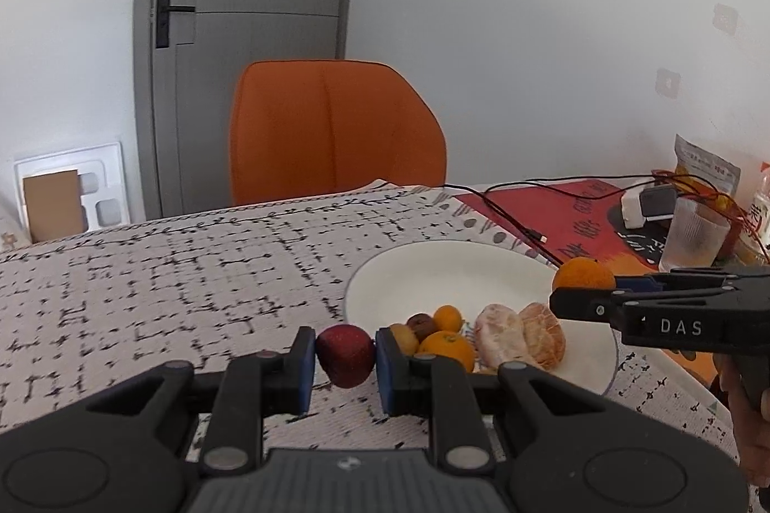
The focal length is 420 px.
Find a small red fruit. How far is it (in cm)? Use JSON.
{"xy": [344, 348], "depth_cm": 13.0}
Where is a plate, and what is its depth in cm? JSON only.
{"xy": [411, 278], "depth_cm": 33.2}
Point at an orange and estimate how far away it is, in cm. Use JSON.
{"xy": [445, 343], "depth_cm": 24.6}
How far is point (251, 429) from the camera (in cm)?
6.8
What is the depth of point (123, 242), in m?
0.380
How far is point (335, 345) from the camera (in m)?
0.130
